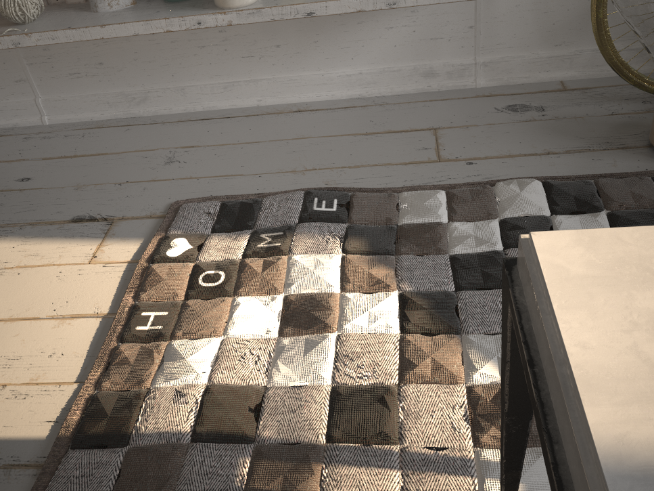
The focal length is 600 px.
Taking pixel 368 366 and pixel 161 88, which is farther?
pixel 161 88

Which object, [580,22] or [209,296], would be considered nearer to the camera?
[209,296]

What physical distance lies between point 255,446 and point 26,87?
150 centimetres

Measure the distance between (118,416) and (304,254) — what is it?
45cm

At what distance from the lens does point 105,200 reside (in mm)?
1530

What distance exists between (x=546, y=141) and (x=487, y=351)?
2.29 feet

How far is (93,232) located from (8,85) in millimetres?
787

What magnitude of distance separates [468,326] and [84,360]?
0.71 meters

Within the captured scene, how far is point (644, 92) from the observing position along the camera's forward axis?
5.20ft

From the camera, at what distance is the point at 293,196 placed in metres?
1.39

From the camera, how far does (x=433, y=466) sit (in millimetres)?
859

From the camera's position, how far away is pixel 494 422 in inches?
35.5

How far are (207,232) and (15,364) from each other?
451 mm

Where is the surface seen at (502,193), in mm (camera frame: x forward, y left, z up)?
(1308, -384, 114)

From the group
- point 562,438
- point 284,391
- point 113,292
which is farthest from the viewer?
point 113,292

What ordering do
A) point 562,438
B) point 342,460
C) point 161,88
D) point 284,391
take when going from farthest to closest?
point 161,88
point 284,391
point 342,460
point 562,438

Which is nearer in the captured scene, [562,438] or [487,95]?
[562,438]

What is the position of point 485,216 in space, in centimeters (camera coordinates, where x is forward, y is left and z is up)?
(127, -34, 6)

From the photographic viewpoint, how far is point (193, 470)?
90 centimetres

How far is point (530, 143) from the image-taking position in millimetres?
1472

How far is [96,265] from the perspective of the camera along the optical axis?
1.33 meters

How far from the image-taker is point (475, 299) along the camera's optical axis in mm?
1087

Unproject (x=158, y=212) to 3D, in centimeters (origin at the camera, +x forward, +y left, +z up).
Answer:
(146, 41, 8)
